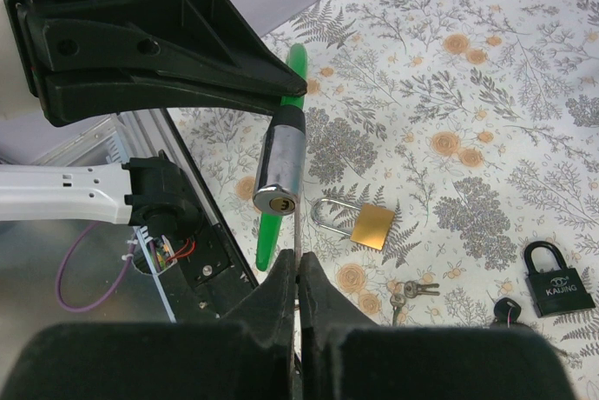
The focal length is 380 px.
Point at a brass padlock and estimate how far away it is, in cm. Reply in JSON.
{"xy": [375, 217], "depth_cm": 51.2}
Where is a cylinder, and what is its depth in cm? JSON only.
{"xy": [278, 183], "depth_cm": 16.2}
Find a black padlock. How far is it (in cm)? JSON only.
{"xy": [559, 295], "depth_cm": 42.1}
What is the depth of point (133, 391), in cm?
3.1
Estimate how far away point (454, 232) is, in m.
0.497
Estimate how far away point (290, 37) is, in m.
0.682
